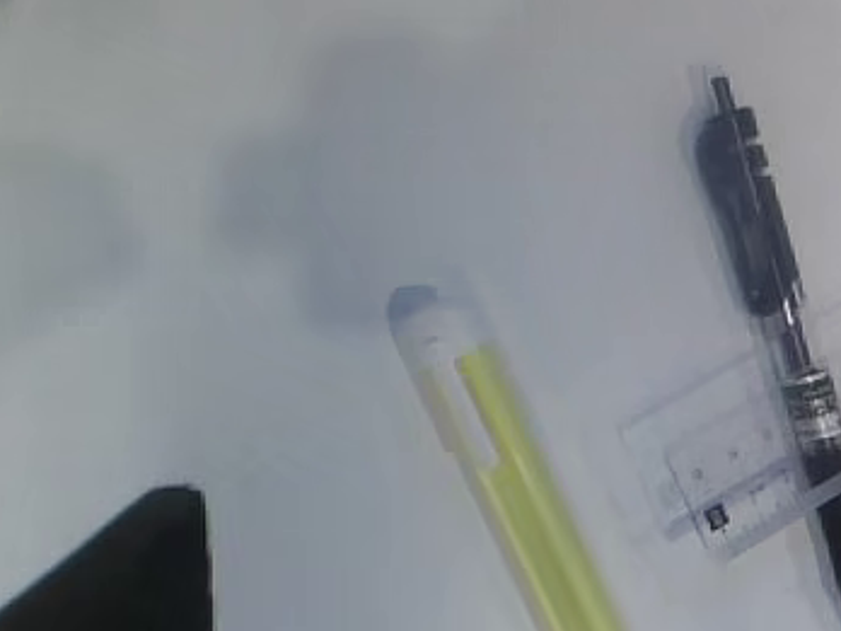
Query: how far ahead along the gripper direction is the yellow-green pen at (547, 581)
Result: 11.4 centimeters ahead.
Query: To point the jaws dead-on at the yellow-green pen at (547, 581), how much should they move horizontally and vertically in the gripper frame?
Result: The gripper should go 0.4 centimeters to the right and 8.5 centimeters down.
